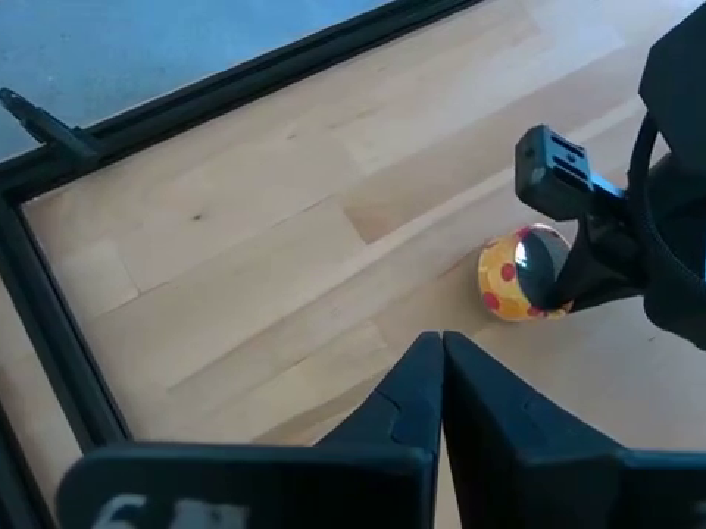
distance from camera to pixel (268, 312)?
about 32.8 centimeters
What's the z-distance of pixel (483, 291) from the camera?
about 31.8 centimeters
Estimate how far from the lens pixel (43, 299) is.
about 30.8 centimeters
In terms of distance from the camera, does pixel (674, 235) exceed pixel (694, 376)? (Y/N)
N
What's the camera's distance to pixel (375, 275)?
about 33.8 centimeters
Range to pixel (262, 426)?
about 30.6 centimeters
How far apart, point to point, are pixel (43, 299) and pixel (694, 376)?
about 44.5 centimeters
